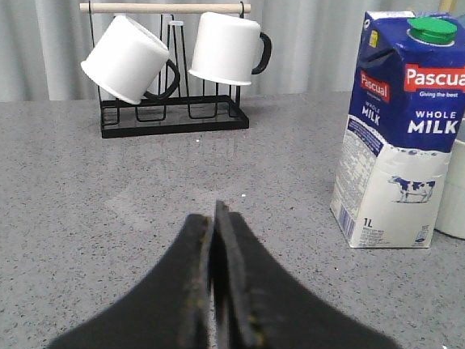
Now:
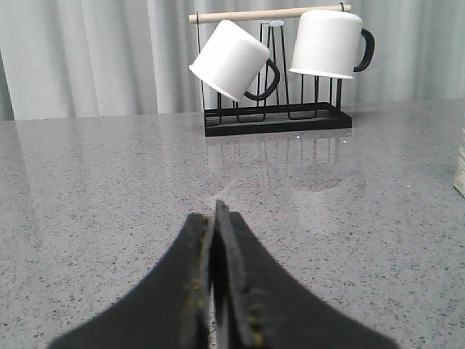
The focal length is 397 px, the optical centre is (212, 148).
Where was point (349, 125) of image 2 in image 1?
[247, 126]
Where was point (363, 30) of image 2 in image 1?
[261, 34]
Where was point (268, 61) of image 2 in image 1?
[168, 61]
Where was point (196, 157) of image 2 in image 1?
[90, 169]
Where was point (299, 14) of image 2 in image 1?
[200, 11]
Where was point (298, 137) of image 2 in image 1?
[197, 139]
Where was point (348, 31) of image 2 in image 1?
[246, 39]
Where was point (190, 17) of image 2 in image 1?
[81, 6]
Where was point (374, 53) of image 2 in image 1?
[274, 46]
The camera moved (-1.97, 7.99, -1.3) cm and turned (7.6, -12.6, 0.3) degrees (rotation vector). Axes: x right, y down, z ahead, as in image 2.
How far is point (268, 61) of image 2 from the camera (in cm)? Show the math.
In image 1: (168, 61)
Lens distortion: small
With the camera's turn undone = (168, 61) rotated by (-7.6, 12.6, -0.3) degrees = (255, 115)
Disparity in y = 115 - 61 = 54 px
Pixels from centre = 115 - 148 = -33 px
Depth = (focal length * move down - pixels from centre * move ahead) / disparity = (397 * 7.99 - (-33) * (-1.3)) / 54 = (3172.03 - 42.9) / 54 = 3129.13 / 54 = 57.9 cm
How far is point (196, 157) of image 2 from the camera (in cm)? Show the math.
In image 1: (90, 169)
Lens distortion: small
With the camera's turn undone = (90, 169) rotated by (-7.6, 12.6, -0.3) degrees = (180, 221)
Disparity in y = 221 - 157 = 64 px
Pixels from centre = 221 - 148 = 73 px
Depth = (focal length * move down - pixels from centre * move ahead) / disparity = (397 * 7.99 - 73 * (-1.3)) / 64 = (3172.03 - (-94.9)) / 64 = 3266.93 / 64 = 51.0 cm
